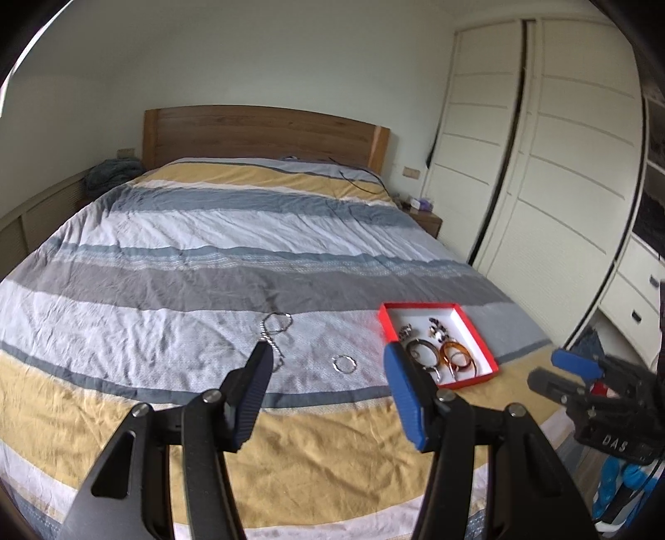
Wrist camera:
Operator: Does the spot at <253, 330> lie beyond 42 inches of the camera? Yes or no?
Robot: No.
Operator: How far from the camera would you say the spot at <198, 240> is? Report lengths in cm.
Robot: 66.8 centimeters.
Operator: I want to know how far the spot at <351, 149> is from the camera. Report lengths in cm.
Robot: 174.1 centimeters.
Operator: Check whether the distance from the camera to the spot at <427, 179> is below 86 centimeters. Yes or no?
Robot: No.
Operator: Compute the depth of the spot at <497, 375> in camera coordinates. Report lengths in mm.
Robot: 427 millimeters.
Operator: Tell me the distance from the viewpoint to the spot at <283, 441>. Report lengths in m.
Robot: 0.277 meters.
